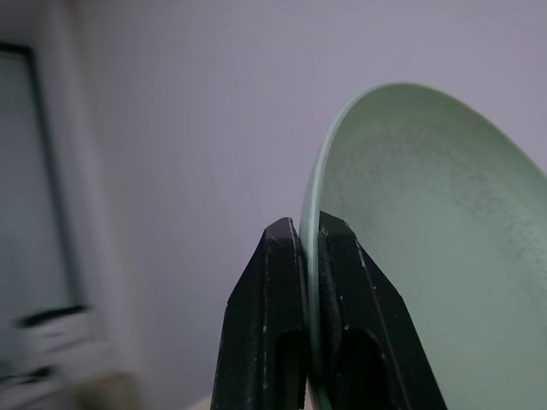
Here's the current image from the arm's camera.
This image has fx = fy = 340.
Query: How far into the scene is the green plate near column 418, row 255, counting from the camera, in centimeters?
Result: 14.6
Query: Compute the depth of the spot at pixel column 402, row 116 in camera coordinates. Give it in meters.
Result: 0.140
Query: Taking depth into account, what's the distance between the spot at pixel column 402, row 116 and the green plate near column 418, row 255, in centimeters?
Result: 6.0
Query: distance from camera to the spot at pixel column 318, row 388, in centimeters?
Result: 6.6
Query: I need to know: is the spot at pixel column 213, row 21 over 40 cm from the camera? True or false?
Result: True.
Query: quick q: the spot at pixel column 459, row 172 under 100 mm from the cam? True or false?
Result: False.
